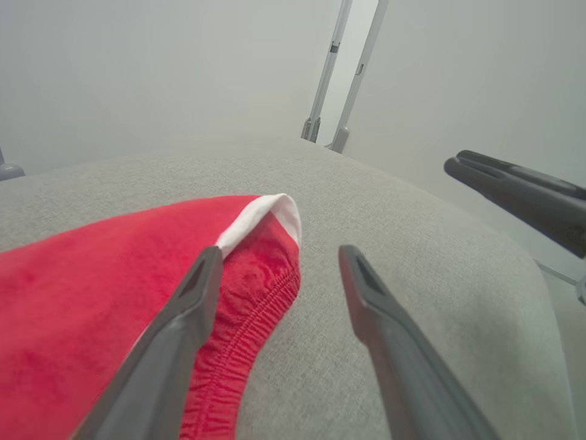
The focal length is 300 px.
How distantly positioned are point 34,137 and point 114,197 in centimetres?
37.6

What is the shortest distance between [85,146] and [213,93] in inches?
12.83

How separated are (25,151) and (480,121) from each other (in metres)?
1.04

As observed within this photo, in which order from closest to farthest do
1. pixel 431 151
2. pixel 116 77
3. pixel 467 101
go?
1. pixel 116 77
2. pixel 467 101
3. pixel 431 151

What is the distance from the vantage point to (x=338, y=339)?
0.658 ft

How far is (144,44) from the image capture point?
563 mm

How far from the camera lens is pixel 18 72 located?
0.43m

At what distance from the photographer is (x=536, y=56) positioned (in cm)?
69.2

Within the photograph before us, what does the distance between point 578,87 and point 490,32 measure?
23.5 centimetres

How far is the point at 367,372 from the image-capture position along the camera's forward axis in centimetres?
18.7

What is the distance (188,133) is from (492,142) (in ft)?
2.64

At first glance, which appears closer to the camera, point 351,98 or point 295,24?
point 295,24

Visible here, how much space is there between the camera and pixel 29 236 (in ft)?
0.64

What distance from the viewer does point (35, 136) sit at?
490 millimetres

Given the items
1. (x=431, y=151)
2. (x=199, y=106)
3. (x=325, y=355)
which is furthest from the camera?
(x=431, y=151)

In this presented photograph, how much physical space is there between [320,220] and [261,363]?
0.18 m

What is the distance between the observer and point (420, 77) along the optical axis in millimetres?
949

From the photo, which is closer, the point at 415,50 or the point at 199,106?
the point at 199,106

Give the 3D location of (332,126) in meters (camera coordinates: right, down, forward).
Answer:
(0.159, -0.371, 1.202)

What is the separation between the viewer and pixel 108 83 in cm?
54.3

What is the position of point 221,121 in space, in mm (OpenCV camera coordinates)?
(-194, -268, 826)

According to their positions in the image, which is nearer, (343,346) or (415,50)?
(343,346)

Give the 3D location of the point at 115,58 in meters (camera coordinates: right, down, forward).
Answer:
(-0.318, -0.291, 0.533)
